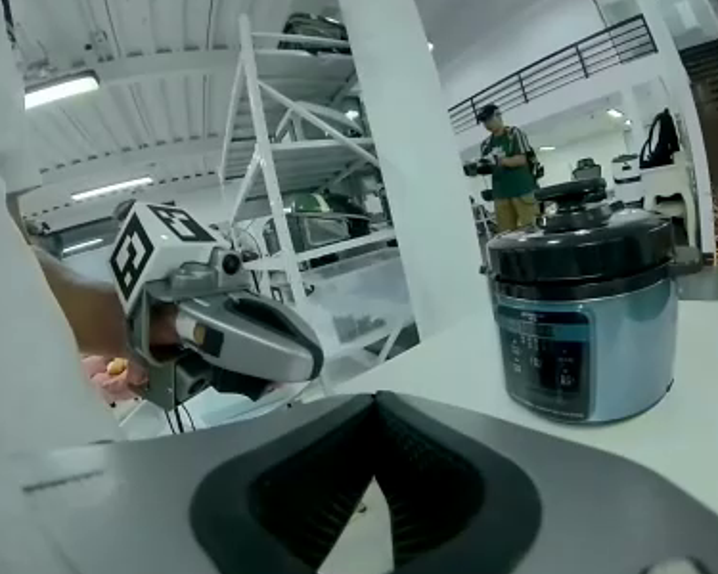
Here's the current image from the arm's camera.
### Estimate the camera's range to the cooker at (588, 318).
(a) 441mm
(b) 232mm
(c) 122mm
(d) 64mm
(b)

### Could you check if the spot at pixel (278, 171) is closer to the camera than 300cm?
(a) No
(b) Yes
(b)

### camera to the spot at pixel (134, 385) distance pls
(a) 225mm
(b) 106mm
(a)

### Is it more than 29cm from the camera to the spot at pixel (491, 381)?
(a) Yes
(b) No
(a)

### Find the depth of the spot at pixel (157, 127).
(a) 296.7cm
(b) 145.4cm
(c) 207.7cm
(a)

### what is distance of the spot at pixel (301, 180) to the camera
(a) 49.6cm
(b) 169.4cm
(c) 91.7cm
(b)

